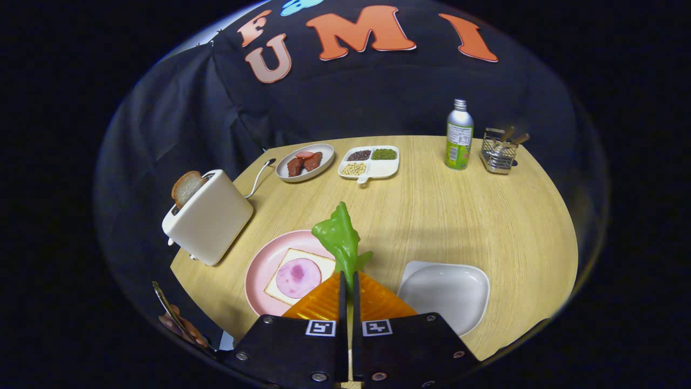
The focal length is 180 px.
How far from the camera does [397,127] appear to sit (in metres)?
0.641

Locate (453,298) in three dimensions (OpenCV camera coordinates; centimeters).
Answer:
(13.9, 15.1, 17.6)

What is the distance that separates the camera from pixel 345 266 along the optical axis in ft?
0.456

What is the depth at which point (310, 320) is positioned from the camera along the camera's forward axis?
0.208 feet

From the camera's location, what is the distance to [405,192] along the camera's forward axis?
0.363 meters

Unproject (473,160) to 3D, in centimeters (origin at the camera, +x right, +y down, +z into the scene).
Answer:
(31.9, -12.5, 37.4)

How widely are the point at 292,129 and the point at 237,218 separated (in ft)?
2.389

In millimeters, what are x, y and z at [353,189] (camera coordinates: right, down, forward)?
(5, -31, 410)

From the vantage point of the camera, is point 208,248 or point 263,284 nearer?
point 263,284

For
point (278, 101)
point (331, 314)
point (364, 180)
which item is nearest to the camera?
point (331, 314)

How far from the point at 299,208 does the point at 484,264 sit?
1.316ft

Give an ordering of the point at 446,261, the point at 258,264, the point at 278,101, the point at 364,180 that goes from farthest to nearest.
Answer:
the point at 278,101 > the point at 364,180 > the point at 258,264 > the point at 446,261

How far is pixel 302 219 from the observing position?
0.379m

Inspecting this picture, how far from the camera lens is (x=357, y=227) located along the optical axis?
0.325m

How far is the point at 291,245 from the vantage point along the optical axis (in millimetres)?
303

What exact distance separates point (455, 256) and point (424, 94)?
601mm

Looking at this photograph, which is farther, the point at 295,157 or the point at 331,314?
the point at 295,157

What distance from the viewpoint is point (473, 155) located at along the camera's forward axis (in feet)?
1.269

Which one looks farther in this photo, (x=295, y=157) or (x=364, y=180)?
(x=295, y=157)

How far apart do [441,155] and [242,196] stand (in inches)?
21.31

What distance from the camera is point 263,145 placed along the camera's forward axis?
1.046m

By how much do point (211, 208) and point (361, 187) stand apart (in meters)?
0.353

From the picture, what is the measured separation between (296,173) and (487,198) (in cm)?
50.3
